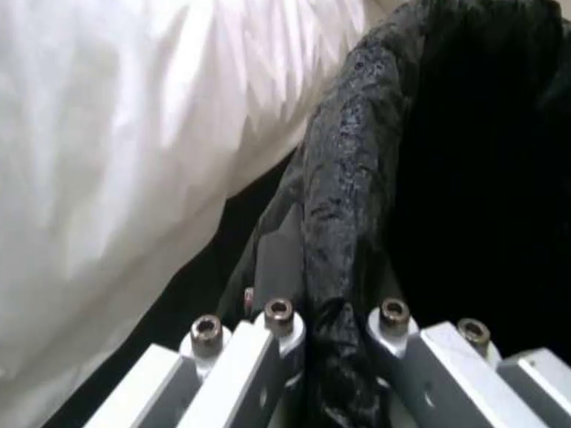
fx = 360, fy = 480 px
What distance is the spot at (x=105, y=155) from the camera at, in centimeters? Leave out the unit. 23.4
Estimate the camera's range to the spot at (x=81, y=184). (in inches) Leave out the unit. 8.7
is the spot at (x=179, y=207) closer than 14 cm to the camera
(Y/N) N
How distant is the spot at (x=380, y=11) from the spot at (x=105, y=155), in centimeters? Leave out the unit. 59.7
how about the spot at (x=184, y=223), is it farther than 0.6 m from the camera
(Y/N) N
